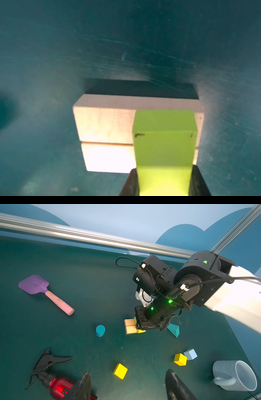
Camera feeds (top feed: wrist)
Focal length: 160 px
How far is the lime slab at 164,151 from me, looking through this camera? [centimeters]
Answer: 7.3
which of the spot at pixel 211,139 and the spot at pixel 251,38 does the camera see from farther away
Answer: spot at pixel 211,139
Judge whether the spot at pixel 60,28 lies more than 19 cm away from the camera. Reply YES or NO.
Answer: NO.
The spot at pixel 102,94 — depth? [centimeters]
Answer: 10.6
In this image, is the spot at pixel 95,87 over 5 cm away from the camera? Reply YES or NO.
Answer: YES.
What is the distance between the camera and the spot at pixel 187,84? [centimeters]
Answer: 9.2
